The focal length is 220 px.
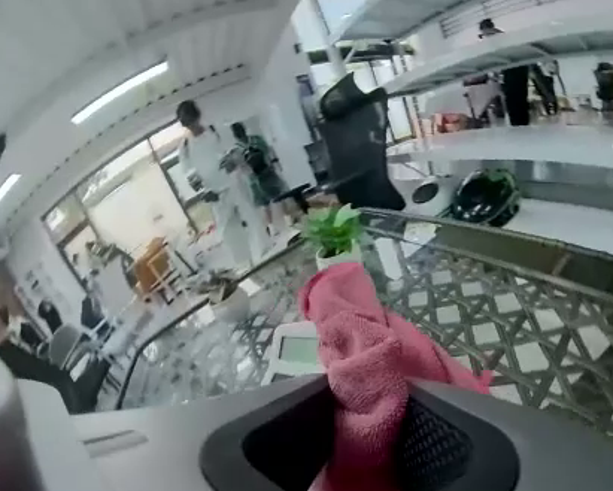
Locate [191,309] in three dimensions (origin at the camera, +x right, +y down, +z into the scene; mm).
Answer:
(-259, 136, 482)

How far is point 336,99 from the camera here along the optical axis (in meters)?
1.108

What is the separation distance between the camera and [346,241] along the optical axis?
0.256 meters

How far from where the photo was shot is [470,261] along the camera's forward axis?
21.8cm

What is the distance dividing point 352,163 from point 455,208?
2.073ft

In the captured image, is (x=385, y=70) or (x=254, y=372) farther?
(x=385, y=70)

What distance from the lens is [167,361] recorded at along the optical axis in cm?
35.4

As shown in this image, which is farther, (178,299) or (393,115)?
(393,115)

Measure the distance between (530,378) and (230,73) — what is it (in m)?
5.204

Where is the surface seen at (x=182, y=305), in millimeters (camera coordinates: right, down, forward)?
(-1656, 746, 2852)

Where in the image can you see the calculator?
[293,348]

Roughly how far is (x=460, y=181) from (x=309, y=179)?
3586mm

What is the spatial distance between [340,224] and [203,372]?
27.7cm

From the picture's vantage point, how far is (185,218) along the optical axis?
4.389 metres

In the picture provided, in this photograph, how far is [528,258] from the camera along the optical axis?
0.545 ft

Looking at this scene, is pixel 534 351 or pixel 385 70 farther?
pixel 385 70

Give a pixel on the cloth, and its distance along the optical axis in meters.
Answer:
(361, 387), 0.073 meters

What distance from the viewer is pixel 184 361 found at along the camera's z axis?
332 millimetres

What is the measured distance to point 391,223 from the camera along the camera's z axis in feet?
1.345
